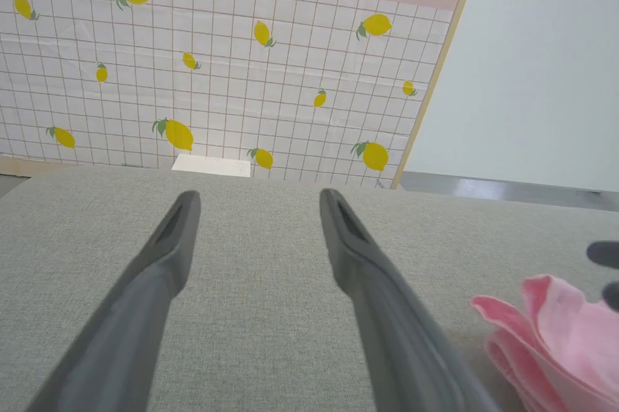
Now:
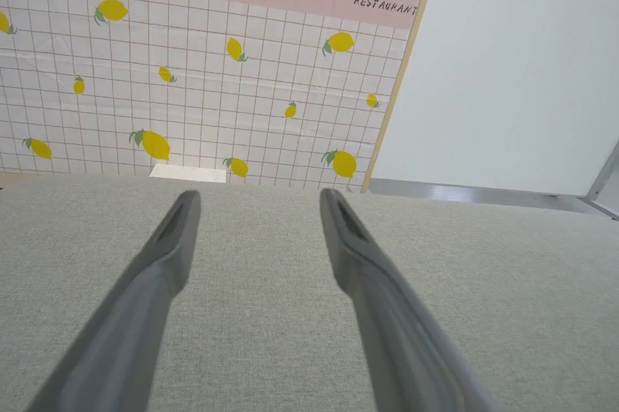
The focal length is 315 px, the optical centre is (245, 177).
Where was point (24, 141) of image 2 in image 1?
[48, 130]
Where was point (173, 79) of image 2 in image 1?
[197, 65]
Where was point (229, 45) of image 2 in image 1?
[256, 29]
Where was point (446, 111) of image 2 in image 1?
[487, 100]
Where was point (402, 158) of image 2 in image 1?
[436, 150]
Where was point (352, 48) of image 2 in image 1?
[389, 31]
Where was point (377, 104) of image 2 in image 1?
[413, 92]
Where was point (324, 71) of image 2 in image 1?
[357, 56]
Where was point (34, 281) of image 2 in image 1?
[56, 288]
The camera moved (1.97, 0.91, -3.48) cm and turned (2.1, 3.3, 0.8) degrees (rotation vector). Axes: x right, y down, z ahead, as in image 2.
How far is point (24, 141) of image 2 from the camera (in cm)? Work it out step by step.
Same point in image 1: (48, 130)
Lens distortion: small
With the camera's turn undone = (48, 130) rotated by (-2.1, -3.3, -0.8) degrees = (22, 143)
Disparity in x = 22 - 24 = -2 px, too small to triangulate
Depth ≈ 92.7 cm
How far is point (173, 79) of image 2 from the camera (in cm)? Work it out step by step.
Same point in image 1: (197, 65)
Lens distortion: small
With the camera's turn undone = (197, 65) rotated by (-2.1, -3.3, -0.8) degrees = (177, 78)
Disparity in x = 177 - 173 = 4 px, too small to triangulate
Depth ≈ 86.2 cm
